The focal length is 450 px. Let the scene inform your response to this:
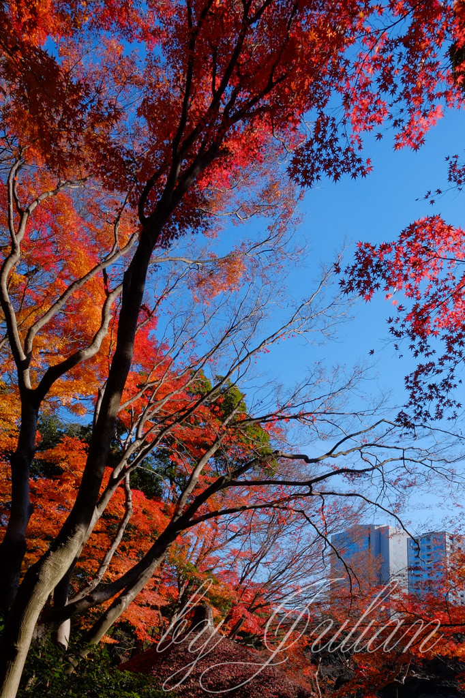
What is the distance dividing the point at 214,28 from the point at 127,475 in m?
4.95

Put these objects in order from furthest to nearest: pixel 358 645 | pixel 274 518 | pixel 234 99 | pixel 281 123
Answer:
pixel 274 518 → pixel 358 645 → pixel 281 123 → pixel 234 99

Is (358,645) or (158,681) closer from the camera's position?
(158,681)

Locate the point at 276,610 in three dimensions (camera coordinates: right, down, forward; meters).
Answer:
(0.63, 3.74, 6.41)

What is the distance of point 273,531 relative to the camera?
10.1 m

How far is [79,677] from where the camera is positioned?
165 inches

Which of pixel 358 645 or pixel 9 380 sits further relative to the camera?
pixel 9 380

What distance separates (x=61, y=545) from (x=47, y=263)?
975cm

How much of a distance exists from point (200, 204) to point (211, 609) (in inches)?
307

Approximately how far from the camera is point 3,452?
1106 centimetres

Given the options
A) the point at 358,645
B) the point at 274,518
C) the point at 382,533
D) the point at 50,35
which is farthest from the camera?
the point at 382,533

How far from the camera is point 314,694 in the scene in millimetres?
8258

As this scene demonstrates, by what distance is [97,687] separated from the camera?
14.0 feet

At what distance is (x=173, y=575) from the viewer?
1073 cm

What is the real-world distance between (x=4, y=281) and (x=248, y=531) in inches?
296

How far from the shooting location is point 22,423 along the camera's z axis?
13.8 ft

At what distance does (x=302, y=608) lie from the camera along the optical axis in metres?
9.33

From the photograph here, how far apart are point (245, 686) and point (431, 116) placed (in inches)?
361

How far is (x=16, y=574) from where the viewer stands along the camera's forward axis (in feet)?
12.4

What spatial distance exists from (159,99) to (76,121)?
1.24 metres

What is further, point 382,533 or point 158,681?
point 382,533

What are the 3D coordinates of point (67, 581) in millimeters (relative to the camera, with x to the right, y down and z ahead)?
(-1525, 2150, 4156)

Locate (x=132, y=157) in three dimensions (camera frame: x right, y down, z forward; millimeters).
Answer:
(-1238, -2379, 5562)
